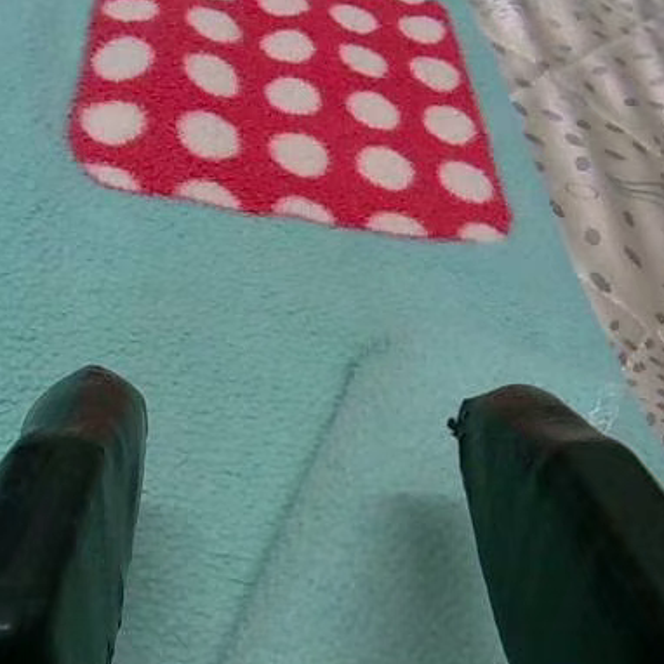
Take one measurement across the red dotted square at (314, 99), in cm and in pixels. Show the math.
Physical span ≈ 13.8 cm
Opposite edges: (85, 60), (484, 129)
Apparent span = √((484 − 85)² + (129 − 60)²) = 405 px
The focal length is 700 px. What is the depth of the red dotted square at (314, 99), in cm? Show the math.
Distance = focal length × physical span ÷ apparent span = 700 × 13.8 ÷ 405 = 23.9 cm
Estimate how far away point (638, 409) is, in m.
0.188
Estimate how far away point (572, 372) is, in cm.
18.7
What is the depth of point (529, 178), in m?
0.240
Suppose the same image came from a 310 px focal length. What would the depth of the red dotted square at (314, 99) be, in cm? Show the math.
Distance = focal length × physical span ÷ apparent span = 310 × 13.8 ÷ 405 = 10.6 cm
